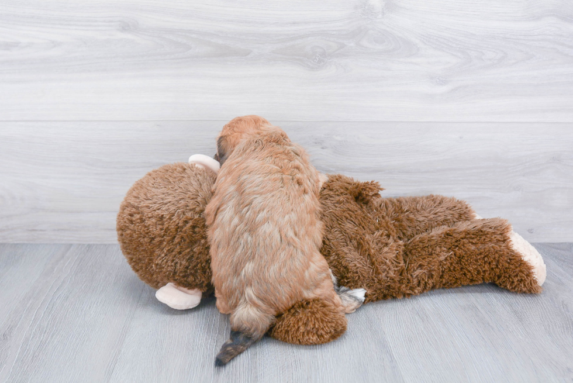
What's the distance from my viewpoint to the puppy seen at (265,231)? [cm] No need to be exact. -> 60
Which sits in front relative to the camera, the brown plush toy seen at (348,245) or pixel (57,174)? -> brown plush toy seen at (348,245)
please estimate depth for pixel (139,80)
[cm] No need to be exact. -> 77
What is the Euclidean distance between the brown plush toy seen at (348,245) and the puppy seen at (265,231)? [cm] No need to be exact. -> 13
